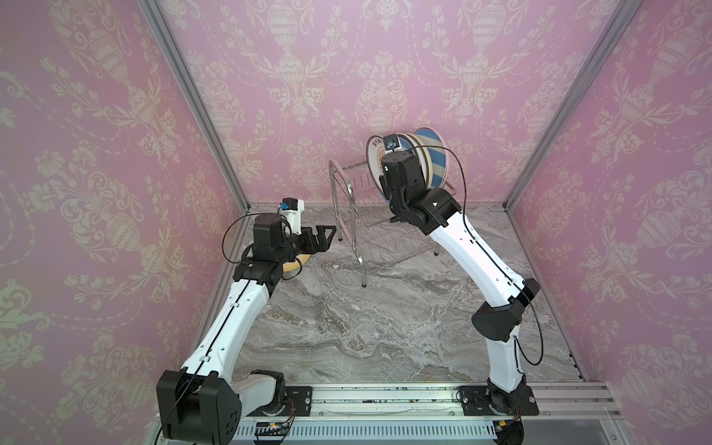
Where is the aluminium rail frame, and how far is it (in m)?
(409, 414), 0.742 m
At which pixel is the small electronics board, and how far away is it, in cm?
(268, 429), 74.6 cm
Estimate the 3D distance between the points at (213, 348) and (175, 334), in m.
0.521
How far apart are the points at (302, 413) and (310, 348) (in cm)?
16.9
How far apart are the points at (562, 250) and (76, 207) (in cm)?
132.3
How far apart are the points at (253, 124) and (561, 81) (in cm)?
101.8
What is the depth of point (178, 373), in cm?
40.0
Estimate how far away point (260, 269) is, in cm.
55.7
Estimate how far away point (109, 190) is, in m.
0.613
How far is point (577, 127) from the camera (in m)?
0.889
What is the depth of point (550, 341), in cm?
85.7
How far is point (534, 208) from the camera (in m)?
1.097
